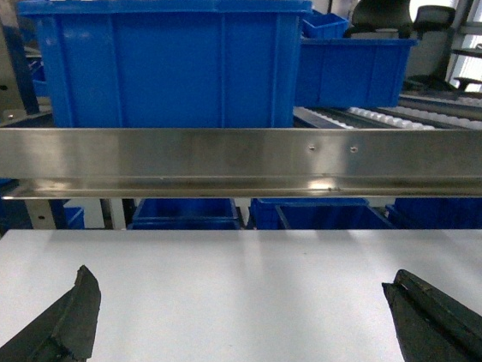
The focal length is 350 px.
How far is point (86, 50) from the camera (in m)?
0.43
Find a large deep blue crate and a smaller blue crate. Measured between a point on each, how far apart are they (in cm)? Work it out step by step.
Large deep blue crate: at (175, 62), depth: about 43.5 cm
Smaller blue crate: at (307, 216), depth: about 129.5 cm
Offset across the image: about 44.7 cm
Depth offset = 129.5 - 43.5 = 86.0 cm
Straight-line distance = sqrt(offset across the image^2 + depth offset^2) = sqrt(44.7^2 + 86.0^2) = 96.9 cm
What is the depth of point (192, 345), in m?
0.39
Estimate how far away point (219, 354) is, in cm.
37.6
